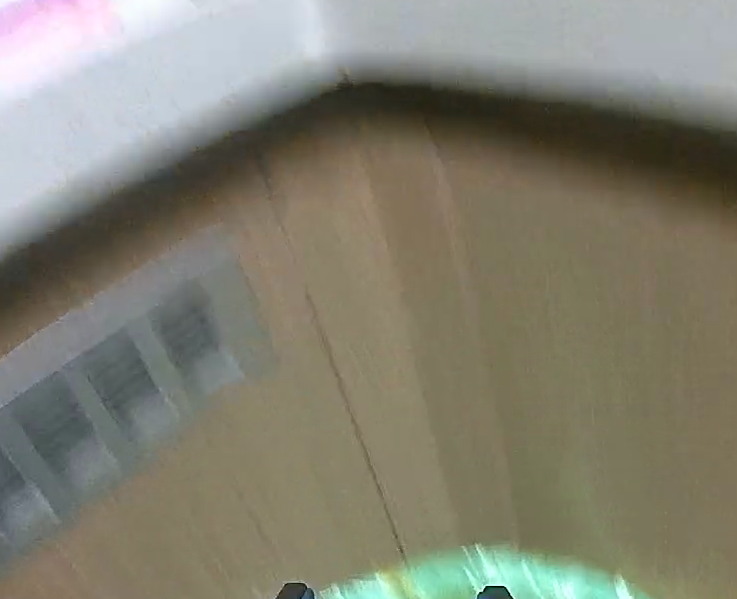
<question>Say how far point x=401, y=362 is from the grey vent grille at x=63, y=438. (Unit: inches) Just the number.</question>
<answer>7.1</answer>
<question>Compute the depth of the wooden cabinet fronts at x=735, y=398 in camera coordinates. (Unit: inches) Just the number.</question>
<answer>9.7</answer>
<question>Between point x=495, y=516 and the grey vent grille at x=63, y=438, which is at greater depth?</question>
<answer>point x=495, y=516</answer>
<question>Could you check which is nearer to the camera, point x=8, y=569 or point x=630, y=224?</question>
<answer>point x=630, y=224</answer>
<question>What is the depth value of point x=544, y=349? (Unit: inches) Just the number.</question>
<answer>12.7</answer>
<question>depth from camera for point x=431, y=286
(Unit: inches) Just the number.</question>
<answer>14.3</answer>
<question>As seen in the photo, which lies farther from the camera: point x=401, y=362 or point x=278, y=38?</question>
<answer>point x=401, y=362</answer>
<question>How distant is the wooden cabinet fronts at x=735, y=398 from point x=278, y=38? (Unit: inches) Just the number.</question>
<answer>8.8</answer>
